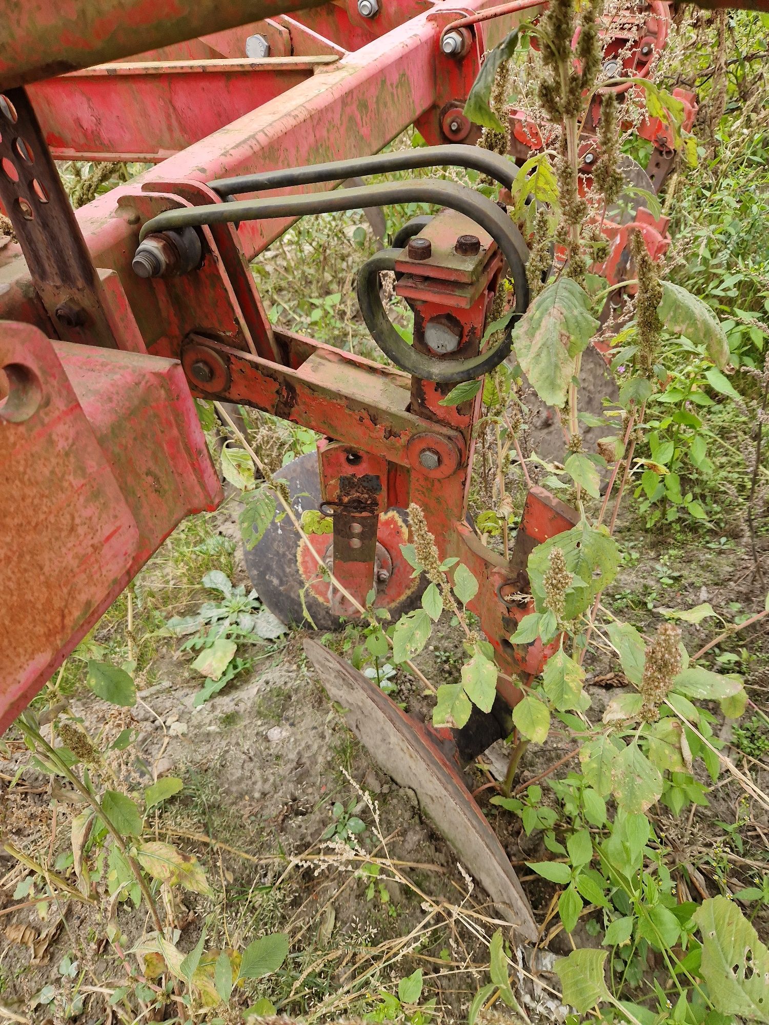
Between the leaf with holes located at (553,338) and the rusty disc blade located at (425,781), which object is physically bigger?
rusty disc blade
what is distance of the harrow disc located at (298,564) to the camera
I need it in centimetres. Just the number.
134.9
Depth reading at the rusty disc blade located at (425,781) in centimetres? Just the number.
91.0
